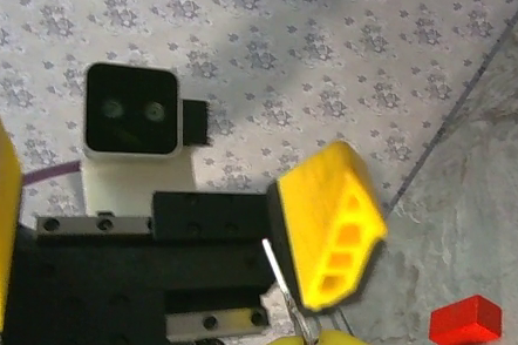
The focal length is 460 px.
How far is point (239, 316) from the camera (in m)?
0.19
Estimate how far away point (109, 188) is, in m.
0.22
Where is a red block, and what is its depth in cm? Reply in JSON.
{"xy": [465, 323], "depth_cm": 39.3}
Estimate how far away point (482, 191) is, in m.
0.53
